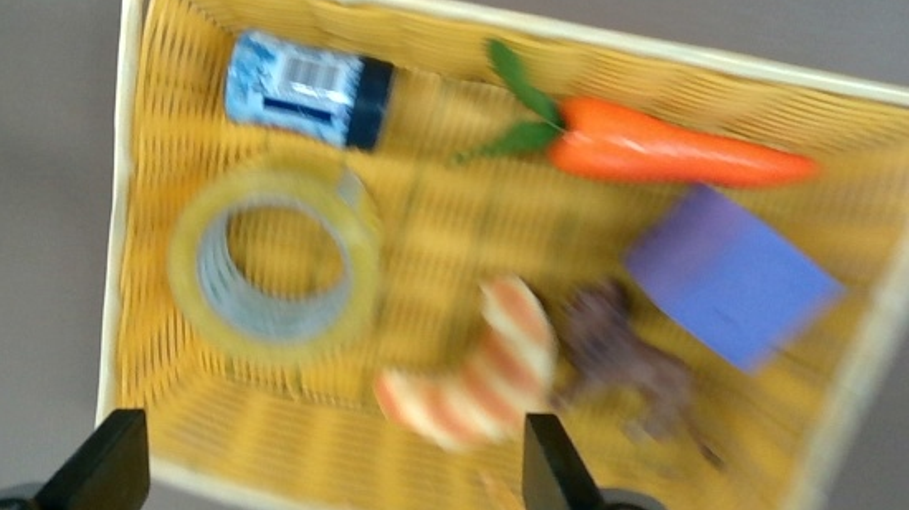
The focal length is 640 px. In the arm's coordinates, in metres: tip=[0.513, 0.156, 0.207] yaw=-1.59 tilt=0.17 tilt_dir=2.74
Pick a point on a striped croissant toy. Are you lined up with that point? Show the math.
Striped croissant toy: pixel (478, 375)
Going straight down, the gripper lands at: (384, 201)
Gap right in the image ~ 0.053 m
Gap up in the image ~ -0.093 m
Image right, in the arm's axes = (cos(yaw), sin(yaw)) = (cos(-1.59), sin(-1.59)) = (-0.019, -1.000)
Image up, in the arm's axes = (-sin(yaw), cos(yaw)) = (1.000, -0.019)
Move = gap right * image right + gap up * image up = 0.053 * (-0.019, -1.000) + (-0.093) * (1.000, -0.019) = (-0.094, -0.051) m
Target = tip + move = (0.513, 0.156) + (-0.094, -0.051) = (0.419, 0.105) m
Length of the move = sqrt((-0.094)**2 + (-0.051)**2) = 0.107 m
Lined up (within 0.02 m)? 0.107 >= 0.02, so no
